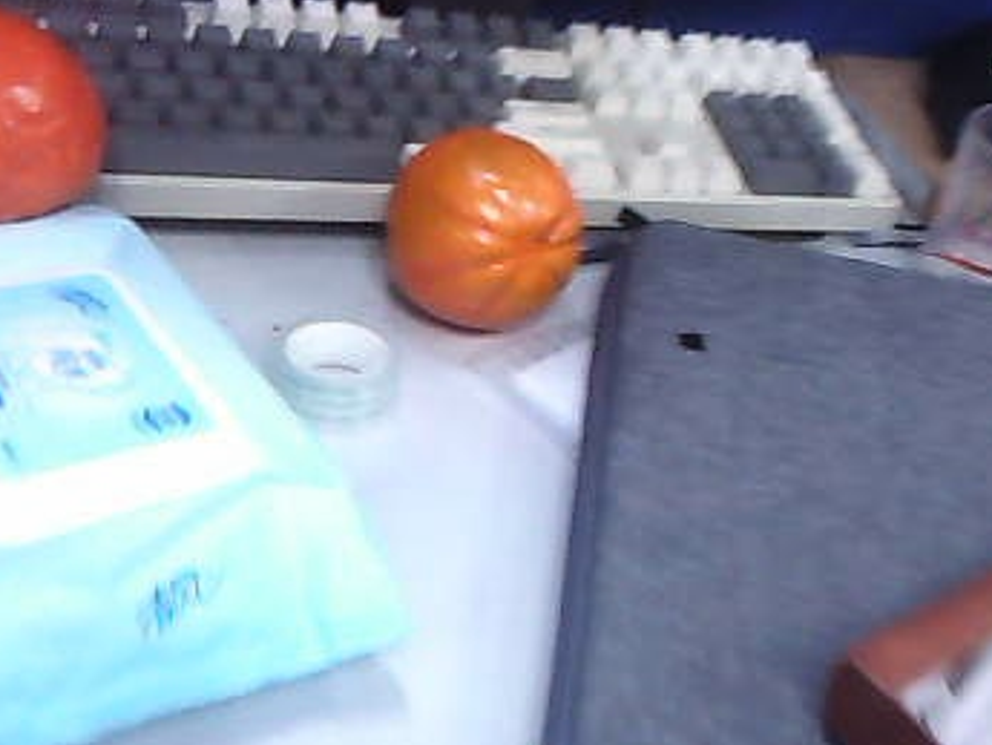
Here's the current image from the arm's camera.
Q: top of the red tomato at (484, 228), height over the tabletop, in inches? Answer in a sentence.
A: Measured up from the tabletop, the highest point of the red tomato at (484, 228) is at 2.7 inches.
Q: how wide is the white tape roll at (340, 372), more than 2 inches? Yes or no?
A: No
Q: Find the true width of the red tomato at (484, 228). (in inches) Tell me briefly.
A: Measured across, the red tomato at (484, 228) comes to 2.9 inches.
